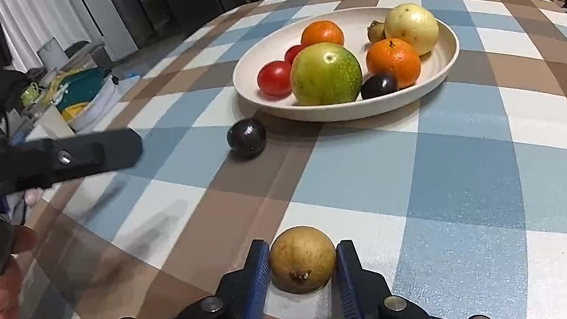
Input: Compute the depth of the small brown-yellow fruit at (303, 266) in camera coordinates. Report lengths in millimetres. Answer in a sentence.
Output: The distance from the camera to the small brown-yellow fruit at (303, 266) is 119 millimetres.
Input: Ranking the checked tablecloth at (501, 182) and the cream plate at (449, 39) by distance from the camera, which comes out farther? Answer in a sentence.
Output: When the checked tablecloth at (501, 182) and the cream plate at (449, 39) are compared by camera distance, the farther is the cream plate.
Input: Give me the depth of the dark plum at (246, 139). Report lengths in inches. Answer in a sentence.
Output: In this image, the depth of the dark plum at (246, 139) is roughly 8.3 inches.
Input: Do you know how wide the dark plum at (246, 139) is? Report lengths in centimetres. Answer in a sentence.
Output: The width across the dark plum at (246, 139) works out to 2.9 centimetres.
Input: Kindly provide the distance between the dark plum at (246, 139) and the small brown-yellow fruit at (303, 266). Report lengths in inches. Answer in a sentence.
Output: The real-world distance between the dark plum at (246, 139) and the small brown-yellow fruit at (303, 266) is approximately 4.7 inches.
